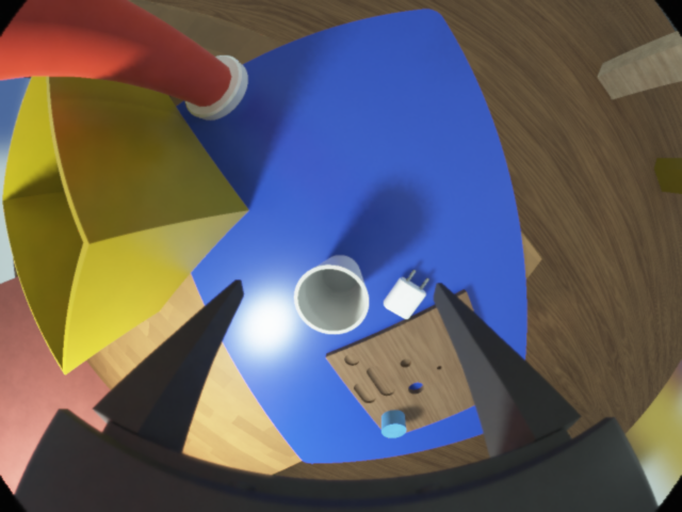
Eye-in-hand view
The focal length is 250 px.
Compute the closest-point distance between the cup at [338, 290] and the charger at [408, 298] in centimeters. 3.4
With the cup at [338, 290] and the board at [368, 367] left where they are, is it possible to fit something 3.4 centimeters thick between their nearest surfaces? Yes
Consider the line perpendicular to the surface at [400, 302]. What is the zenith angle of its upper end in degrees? 1
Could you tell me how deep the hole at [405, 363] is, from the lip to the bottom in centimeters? 0.6
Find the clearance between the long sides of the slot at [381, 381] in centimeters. 2.2
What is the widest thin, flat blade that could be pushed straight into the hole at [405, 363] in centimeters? 1.5
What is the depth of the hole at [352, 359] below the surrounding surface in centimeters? 0.4
